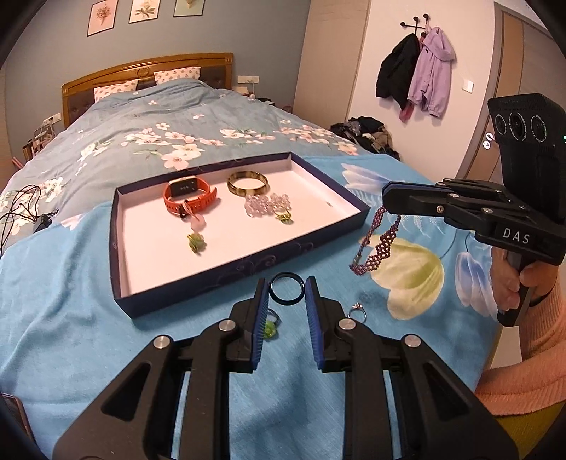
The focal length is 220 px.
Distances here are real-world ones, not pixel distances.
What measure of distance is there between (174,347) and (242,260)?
0.12 metres

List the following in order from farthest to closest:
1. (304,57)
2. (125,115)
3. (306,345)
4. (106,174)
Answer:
(304,57) > (125,115) > (106,174) > (306,345)

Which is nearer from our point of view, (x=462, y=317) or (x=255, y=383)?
(x=255, y=383)

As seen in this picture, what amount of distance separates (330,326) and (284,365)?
91mm

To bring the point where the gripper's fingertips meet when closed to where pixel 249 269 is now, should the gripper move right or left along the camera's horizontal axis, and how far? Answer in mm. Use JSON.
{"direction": "left", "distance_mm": 33}

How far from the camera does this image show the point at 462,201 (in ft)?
0.32

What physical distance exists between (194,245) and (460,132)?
1.69 m

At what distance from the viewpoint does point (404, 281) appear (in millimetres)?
221

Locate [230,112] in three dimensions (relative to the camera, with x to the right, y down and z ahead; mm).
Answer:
(-304, -632, 1050)

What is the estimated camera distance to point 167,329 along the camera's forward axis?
0.479 ft

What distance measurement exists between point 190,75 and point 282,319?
82.60 inches

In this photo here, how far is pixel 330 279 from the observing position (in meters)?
0.21

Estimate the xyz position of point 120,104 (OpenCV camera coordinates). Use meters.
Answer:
(-1.262, -0.945, 1.101)

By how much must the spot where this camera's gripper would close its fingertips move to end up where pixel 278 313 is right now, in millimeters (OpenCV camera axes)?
(-6, 39, 48)

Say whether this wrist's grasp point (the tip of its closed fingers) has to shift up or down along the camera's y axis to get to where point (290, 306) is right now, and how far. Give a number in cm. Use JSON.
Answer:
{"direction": "down", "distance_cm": 3.5}

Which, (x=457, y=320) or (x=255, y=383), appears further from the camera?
(x=457, y=320)

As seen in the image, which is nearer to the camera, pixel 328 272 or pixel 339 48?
pixel 328 272

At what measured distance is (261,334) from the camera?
3.30 inches

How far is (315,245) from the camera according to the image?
0.780ft

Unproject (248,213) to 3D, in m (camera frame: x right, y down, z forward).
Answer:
(-0.046, -0.019, 0.270)

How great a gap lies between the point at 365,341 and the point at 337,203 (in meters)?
0.26

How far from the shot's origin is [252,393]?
12.1 cm

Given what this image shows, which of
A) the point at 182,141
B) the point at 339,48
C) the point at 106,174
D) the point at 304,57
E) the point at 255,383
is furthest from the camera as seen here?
the point at 304,57

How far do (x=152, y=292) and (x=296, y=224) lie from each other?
7.20 inches

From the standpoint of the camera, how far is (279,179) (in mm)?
350

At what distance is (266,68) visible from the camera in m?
1.98

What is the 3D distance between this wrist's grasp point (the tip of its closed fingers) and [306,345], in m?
0.07
